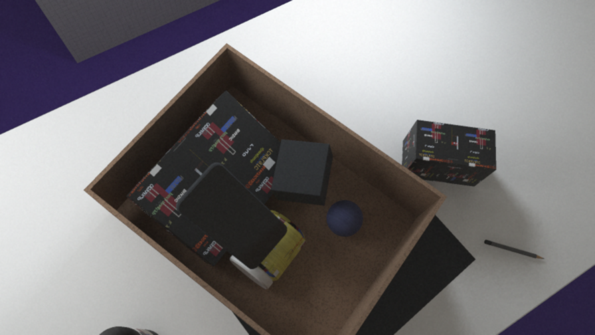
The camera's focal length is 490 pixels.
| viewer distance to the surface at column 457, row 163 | 73.9 centimeters |
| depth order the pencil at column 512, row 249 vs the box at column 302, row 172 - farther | The pencil |
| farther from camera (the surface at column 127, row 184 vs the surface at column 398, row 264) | The surface at column 127, row 184 |
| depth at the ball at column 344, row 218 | 72.8 centimeters |
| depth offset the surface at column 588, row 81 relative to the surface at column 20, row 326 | 20.1 centimeters |
